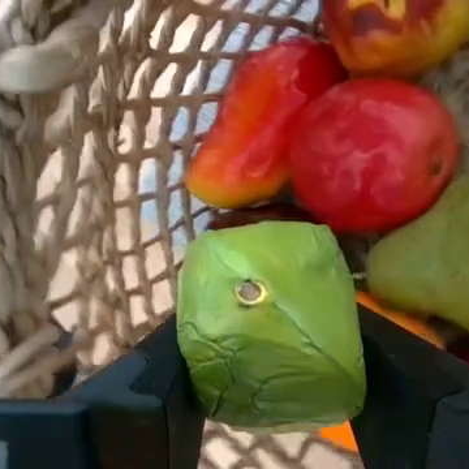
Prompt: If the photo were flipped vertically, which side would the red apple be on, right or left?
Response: right

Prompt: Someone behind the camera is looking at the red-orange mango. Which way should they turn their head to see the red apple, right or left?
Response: right

